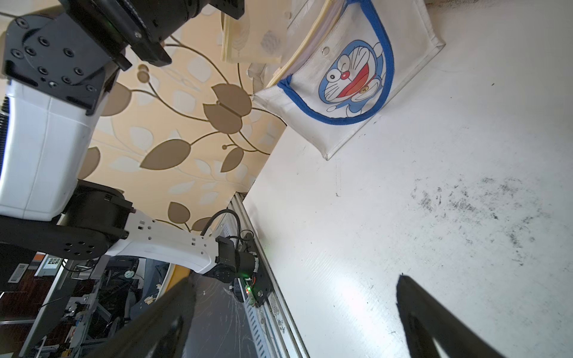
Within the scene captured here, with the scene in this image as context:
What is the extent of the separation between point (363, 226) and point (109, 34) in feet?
1.418

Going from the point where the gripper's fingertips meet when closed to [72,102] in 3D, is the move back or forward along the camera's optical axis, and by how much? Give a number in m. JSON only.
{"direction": "forward", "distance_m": 0.104}

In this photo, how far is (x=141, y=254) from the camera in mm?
370

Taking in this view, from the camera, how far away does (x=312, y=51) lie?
303mm

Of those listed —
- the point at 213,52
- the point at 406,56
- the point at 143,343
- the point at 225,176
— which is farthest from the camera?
the point at 225,176

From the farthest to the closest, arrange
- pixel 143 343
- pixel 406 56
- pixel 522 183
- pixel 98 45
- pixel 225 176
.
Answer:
pixel 225 176 → pixel 406 56 → pixel 522 183 → pixel 98 45 → pixel 143 343

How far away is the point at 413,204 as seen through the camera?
33.9 cm

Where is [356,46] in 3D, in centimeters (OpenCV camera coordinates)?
(10.7, -19.8, 32.9)

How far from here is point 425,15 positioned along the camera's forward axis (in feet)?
1.139

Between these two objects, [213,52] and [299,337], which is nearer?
[299,337]

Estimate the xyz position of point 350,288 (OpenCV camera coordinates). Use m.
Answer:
(0.109, 0.195, 0.370)

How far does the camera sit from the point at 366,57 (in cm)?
35.0

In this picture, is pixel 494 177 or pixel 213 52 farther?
pixel 213 52

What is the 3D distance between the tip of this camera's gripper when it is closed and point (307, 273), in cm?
39.0

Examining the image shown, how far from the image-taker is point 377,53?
1.155ft

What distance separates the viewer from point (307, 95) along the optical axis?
0.364 meters

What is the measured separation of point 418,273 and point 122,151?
78.3 cm

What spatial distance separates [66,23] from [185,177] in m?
0.595

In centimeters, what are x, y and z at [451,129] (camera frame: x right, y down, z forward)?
(26.6, -7.1, 33.3)

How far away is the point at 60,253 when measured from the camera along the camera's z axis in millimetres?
295

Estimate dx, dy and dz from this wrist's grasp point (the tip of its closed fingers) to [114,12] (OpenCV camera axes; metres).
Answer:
(-0.166, -0.192, 0.092)

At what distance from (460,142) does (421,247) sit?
6.55 inches

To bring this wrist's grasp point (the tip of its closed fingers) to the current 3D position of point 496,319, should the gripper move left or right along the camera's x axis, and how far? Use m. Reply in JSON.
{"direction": "right", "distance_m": 0.240}

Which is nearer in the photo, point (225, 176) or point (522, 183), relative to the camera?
point (522, 183)

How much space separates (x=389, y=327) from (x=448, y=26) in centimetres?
52.5

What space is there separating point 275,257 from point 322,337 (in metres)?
0.211

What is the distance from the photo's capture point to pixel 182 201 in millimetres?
756
